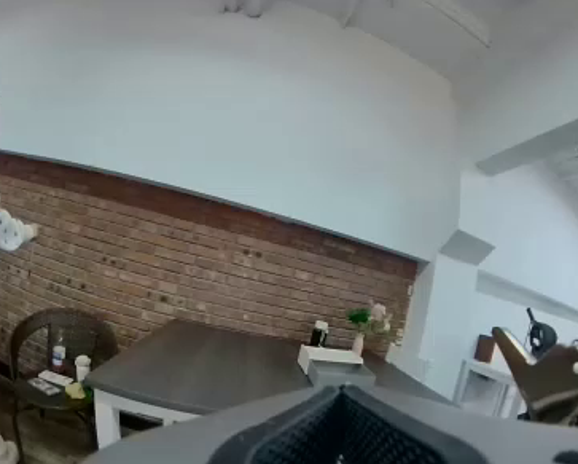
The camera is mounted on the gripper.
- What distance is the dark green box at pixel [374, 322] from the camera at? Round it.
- I can't find the dark green box in this picture.
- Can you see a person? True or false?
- False.
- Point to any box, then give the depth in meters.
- [338, 356], 0.92 metres
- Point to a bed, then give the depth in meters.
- I can't see the bed here.
